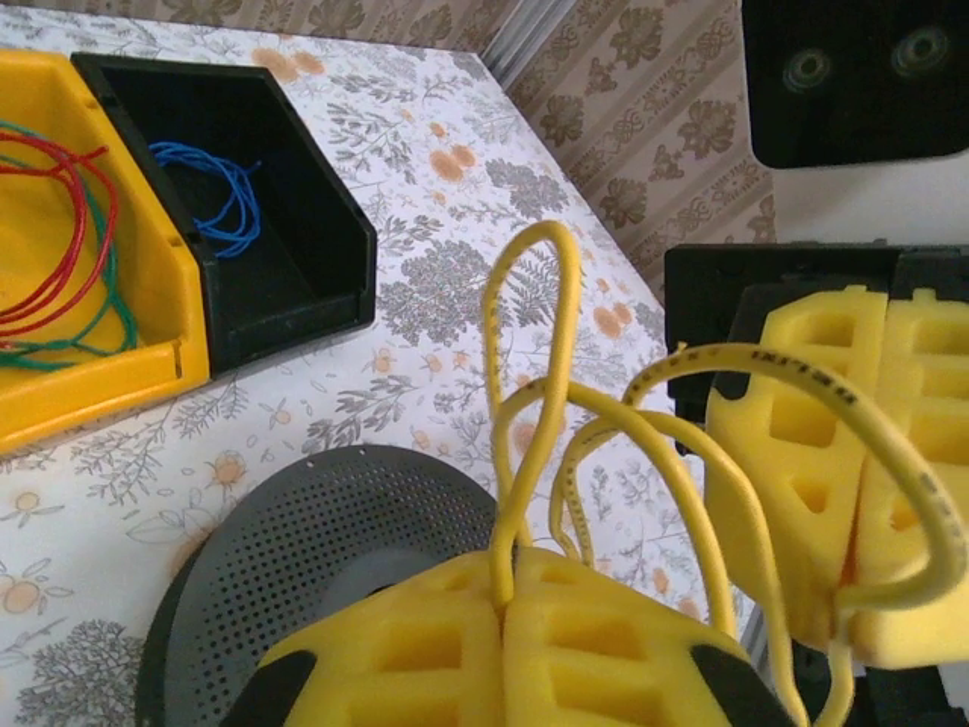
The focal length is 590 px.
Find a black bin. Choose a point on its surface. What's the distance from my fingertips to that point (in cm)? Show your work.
Where the fingertips would meet: pixel (501, 580), depth ~ 9.4 cm
Black bin: pixel (326, 273), depth ~ 41.0 cm
Forward = object depth - fingertip depth = 41.0 - 9.4 = 31.6 cm
Right of the fingertips ~ -11.5 cm
Down from the fingertips ~ -9.8 cm
Distance = sqrt(forward**2 + right**2 + down**2) = sqrt(31.6**2 + (-11.5)**2 + (-9.8)**2) = 35.0 cm
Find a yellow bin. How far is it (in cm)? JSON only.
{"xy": [93, 379], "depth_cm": 27.4}
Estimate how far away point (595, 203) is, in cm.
80.8
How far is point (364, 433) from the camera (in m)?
0.397
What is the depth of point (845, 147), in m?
0.122
